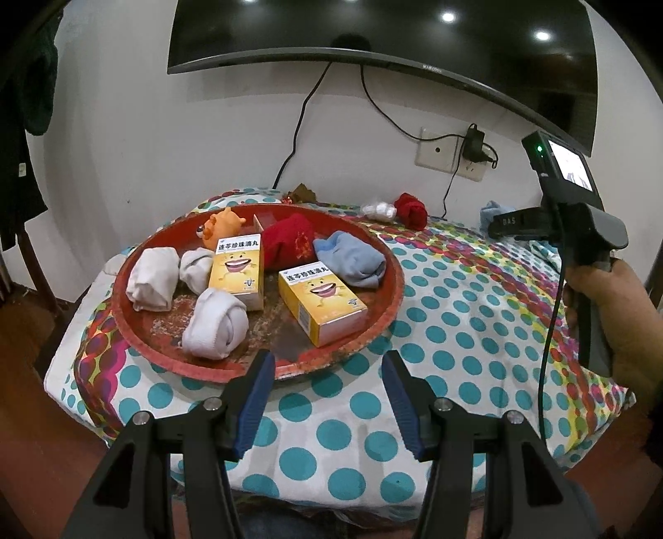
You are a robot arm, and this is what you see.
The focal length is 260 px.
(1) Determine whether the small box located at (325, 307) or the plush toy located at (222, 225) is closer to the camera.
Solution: The small box
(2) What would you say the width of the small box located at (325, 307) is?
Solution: 2 inches
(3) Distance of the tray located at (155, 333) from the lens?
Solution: 8 inches
